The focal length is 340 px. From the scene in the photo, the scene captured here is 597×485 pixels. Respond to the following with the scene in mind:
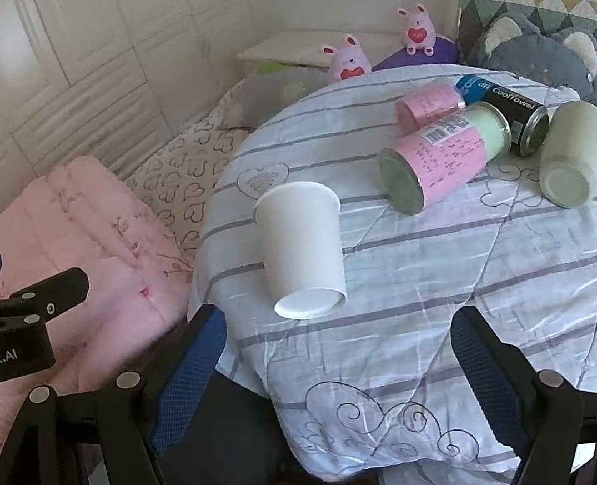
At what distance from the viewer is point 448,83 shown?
0.338 metres

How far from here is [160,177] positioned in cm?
130.1

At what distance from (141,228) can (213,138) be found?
69.1 centimetres

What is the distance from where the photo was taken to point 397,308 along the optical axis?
246 millimetres

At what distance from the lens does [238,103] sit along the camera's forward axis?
1.334 meters

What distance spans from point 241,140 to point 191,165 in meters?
0.223

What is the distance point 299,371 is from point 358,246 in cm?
11.8

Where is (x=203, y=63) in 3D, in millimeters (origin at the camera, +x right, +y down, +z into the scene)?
(-594, -1049, 1802)

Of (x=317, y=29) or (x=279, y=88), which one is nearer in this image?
(x=279, y=88)

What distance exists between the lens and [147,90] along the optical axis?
1643mm

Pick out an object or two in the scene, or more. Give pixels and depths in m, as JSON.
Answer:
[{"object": "quilt", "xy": [510, 285], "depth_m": 0.226}, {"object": "tipped white cup", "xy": [300, 249], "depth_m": 0.241}]

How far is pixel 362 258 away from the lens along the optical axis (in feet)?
0.932

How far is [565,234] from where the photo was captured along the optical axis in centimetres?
23.7

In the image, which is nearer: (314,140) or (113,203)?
(314,140)

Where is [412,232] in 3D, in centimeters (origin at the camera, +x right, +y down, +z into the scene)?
(9.9, -0.8, 28.8)

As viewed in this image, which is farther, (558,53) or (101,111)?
(101,111)

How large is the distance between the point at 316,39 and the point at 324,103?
128.6 centimetres

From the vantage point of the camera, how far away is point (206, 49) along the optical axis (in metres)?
1.765
